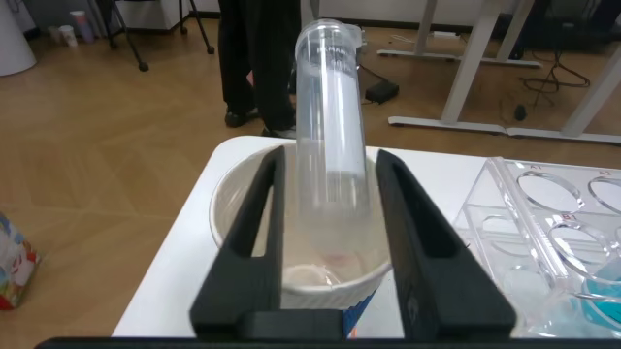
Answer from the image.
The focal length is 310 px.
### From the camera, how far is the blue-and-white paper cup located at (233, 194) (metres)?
About 0.122 metres

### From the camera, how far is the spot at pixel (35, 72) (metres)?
About 1.970 metres

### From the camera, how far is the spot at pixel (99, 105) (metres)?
About 1.699 metres

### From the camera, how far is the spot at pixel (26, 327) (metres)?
About 0.820 metres

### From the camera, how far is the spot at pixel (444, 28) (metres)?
About 2.879 metres

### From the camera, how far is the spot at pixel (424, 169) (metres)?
About 0.275 metres

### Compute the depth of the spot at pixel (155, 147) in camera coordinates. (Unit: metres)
About 1.428 metres

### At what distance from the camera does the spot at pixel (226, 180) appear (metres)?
About 0.123 metres

